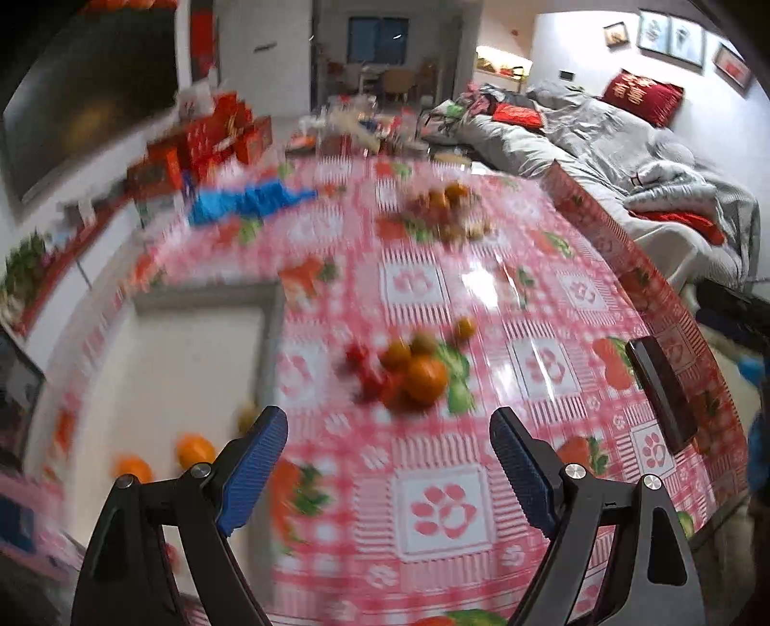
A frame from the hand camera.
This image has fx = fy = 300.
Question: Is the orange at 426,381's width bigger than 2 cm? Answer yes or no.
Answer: Yes

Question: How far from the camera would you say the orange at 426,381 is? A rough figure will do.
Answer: Depth: 0.23 m.

